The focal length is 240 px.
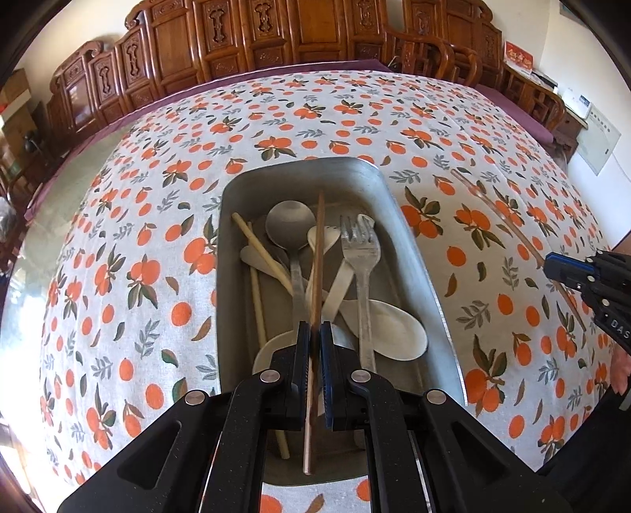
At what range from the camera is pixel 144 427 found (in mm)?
131

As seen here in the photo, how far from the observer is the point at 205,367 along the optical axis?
160mm

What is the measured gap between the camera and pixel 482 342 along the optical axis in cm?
15.8

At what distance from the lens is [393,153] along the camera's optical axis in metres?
0.27

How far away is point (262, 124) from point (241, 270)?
10.28 inches

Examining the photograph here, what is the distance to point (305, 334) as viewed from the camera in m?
0.11

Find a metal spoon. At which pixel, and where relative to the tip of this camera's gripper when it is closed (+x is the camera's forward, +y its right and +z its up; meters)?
(287,225), offset (0.069, -0.023, 0.071)

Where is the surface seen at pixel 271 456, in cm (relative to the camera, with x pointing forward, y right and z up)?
(12.5, -2.9, -12.6)

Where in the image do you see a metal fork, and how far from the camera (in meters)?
[361,252], 0.169 meters

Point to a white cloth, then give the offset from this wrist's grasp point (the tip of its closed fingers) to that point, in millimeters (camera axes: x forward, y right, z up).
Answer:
(130, 220), offset (109, -235, 96)

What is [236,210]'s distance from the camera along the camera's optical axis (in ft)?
0.61

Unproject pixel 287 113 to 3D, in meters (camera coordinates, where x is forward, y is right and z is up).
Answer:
(0.335, -0.045, 0.252)

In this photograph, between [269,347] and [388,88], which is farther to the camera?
[388,88]

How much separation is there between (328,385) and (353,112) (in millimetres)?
392

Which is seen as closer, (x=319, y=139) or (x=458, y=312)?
(x=458, y=312)

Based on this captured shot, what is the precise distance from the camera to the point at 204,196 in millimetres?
246

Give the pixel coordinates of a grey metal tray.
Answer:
(414,254)

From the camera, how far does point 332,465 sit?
0.12 m

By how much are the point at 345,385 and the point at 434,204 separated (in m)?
0.22

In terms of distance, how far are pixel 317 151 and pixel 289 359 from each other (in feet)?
0.85

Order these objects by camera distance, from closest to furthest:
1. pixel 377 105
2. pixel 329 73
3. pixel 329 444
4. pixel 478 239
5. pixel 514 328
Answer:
pixel 329 444, pixel 514 328, pixel 478 239, pixel 377 105, pixel 329 73
